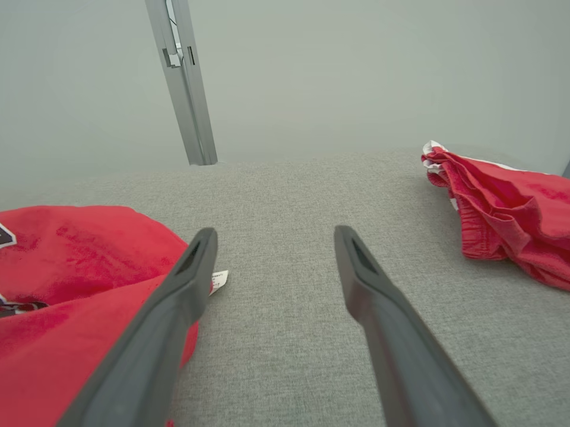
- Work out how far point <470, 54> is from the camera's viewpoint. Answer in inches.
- I'd say 24.9 in.
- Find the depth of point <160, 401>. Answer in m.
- 0.059 m, roughly.
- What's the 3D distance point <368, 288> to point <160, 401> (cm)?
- About 5.8 cm apart.
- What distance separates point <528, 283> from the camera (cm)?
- Its depth is about 22.6 cm.
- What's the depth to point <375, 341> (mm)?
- It's 75 mm away.
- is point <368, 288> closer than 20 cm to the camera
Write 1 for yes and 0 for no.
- 1
